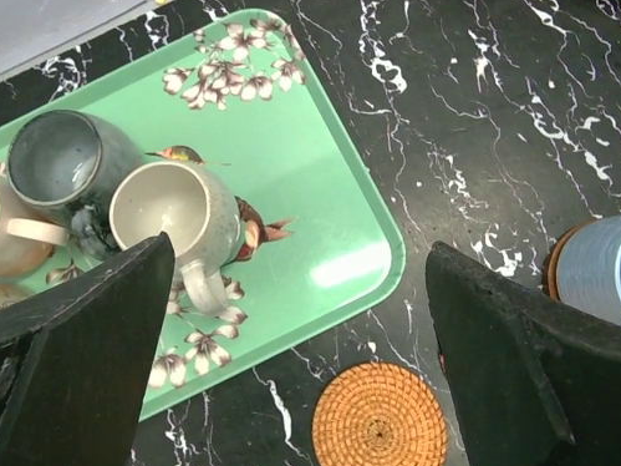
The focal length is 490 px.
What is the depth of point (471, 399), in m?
0.108
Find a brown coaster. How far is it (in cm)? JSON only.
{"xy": [378, 418], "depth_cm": 39.3}
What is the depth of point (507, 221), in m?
0.423
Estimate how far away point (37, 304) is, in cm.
9.2
